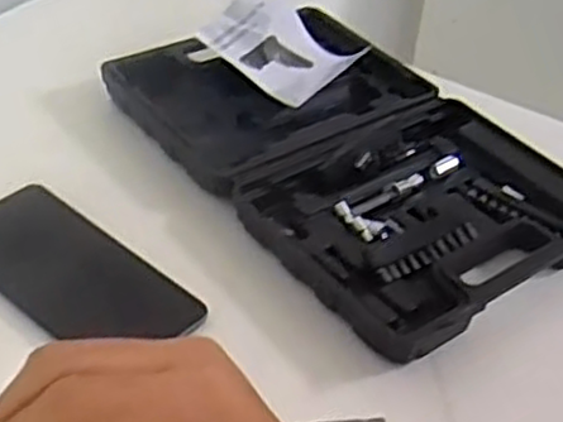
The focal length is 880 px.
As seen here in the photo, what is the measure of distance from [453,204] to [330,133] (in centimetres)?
10.1

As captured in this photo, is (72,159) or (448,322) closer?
(448,322)

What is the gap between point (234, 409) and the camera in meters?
0.30

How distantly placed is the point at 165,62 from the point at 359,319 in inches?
11.17

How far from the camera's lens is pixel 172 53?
0.69 meters

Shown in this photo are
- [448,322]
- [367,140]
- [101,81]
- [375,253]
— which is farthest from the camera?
[101,81]

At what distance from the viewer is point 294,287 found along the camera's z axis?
1.781 feet

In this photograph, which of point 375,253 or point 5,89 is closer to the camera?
point 375,253

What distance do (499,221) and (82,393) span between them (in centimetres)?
36.5

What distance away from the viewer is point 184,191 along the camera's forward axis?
0.61 meters

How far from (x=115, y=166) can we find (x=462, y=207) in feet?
0.80

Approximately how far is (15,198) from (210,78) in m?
0.19

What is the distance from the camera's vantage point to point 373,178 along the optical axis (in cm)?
60.6

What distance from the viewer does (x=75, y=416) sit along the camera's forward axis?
27.7 cm

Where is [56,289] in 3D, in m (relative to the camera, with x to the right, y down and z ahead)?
(-0.134, 0.047, 0.529)

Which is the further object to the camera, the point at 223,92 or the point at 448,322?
the point at 223,92

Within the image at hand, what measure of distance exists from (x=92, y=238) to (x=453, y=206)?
236mm

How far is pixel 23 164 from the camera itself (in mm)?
610

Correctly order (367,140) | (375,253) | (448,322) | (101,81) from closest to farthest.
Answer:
(448,322), (375,253), (367,140), (101,81)

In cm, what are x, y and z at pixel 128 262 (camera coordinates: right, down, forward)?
(-9.3, 3.1, 54.2)

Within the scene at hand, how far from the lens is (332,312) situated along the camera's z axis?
52.4 centimetres

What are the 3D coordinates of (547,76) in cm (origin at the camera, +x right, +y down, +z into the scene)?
(44.2, -22.4, 143.7)

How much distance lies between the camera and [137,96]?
646 millimetres
